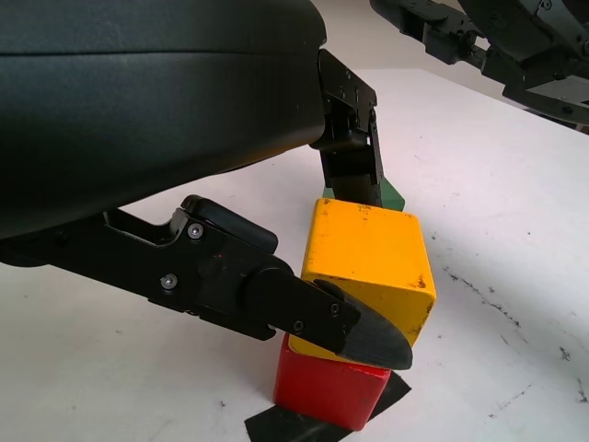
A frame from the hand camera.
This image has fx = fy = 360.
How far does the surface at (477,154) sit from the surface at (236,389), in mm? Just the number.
389
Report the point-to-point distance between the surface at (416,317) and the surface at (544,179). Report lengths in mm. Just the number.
388
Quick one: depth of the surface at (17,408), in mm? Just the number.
152
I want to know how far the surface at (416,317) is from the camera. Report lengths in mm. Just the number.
117
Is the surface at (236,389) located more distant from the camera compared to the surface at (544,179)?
no
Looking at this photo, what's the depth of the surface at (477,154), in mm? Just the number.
427
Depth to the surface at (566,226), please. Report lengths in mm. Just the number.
338
